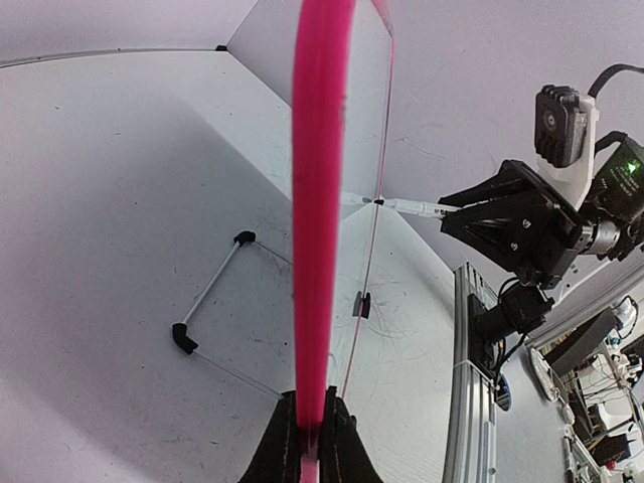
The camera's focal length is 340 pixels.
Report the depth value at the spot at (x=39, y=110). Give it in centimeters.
That's 26.1 centimeters.

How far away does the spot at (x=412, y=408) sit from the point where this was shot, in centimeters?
Roughly 35.8 centimeters.

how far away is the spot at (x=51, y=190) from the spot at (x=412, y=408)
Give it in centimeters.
They're about 43.6 centimeters apart.

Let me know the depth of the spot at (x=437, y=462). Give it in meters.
About 0.323 meters.

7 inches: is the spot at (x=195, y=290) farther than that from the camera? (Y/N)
Y

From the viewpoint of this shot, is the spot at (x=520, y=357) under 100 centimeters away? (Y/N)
Y

